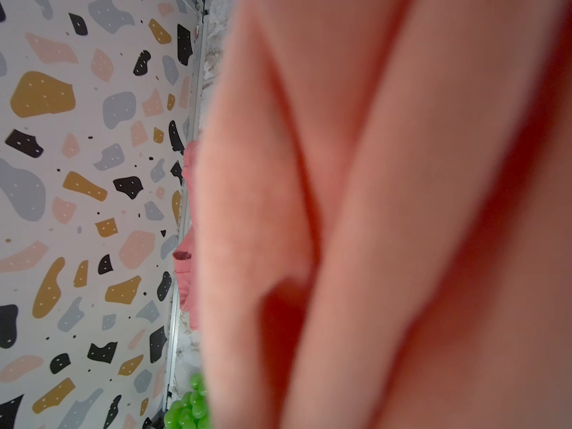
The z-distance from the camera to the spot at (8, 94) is 0.240m.
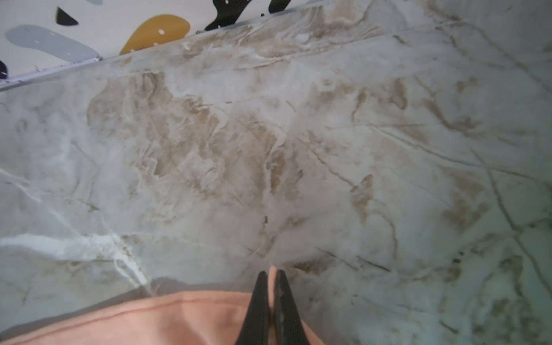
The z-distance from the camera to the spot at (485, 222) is 0.097m.
